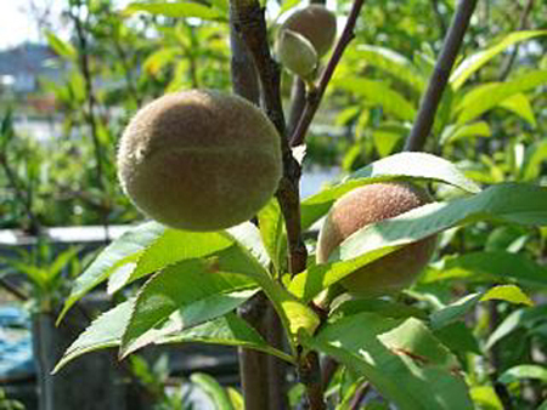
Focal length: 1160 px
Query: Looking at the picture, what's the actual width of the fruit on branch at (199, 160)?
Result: 3.9 cm.
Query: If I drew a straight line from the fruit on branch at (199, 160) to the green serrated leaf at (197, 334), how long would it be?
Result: 6.4 cm.
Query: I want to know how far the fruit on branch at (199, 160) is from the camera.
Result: 27.7 cm.
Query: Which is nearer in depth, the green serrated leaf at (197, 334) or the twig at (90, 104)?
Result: The green serrated leaf.
